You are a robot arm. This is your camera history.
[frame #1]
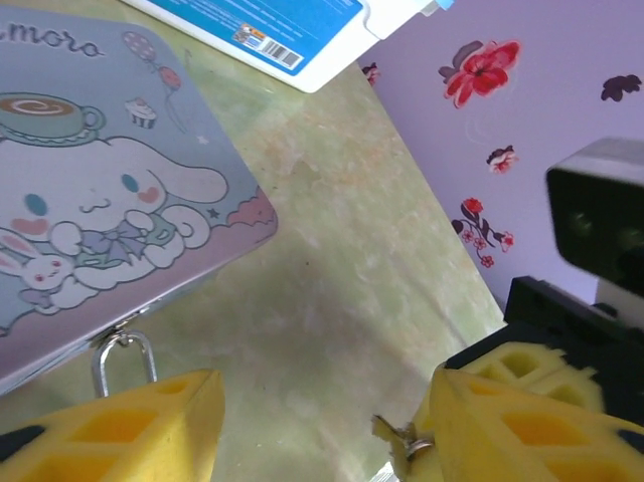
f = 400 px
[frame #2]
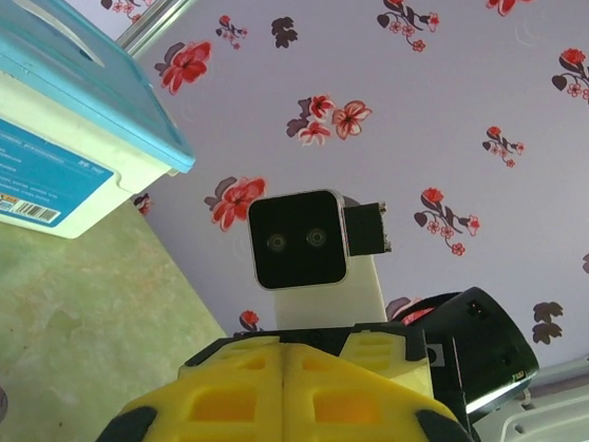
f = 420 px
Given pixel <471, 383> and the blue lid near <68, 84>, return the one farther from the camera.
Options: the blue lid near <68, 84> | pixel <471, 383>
the blue lid near <68, 84>
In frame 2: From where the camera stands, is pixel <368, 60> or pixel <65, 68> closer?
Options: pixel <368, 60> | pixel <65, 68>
pixel <65, 68>
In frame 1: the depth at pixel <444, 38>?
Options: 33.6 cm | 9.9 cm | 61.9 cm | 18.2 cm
61.9 cm
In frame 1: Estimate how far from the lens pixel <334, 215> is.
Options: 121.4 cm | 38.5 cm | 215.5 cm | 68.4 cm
38.5 cm
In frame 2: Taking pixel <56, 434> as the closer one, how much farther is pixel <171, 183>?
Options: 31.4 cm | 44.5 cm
44.5 cm
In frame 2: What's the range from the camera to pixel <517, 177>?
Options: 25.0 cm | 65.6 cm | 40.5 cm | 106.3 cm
65.6 cm
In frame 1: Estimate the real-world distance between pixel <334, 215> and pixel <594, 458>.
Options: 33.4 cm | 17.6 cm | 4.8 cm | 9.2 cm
33.4 cm
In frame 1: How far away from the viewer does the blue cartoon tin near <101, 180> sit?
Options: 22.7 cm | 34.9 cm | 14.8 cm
14.8 cm
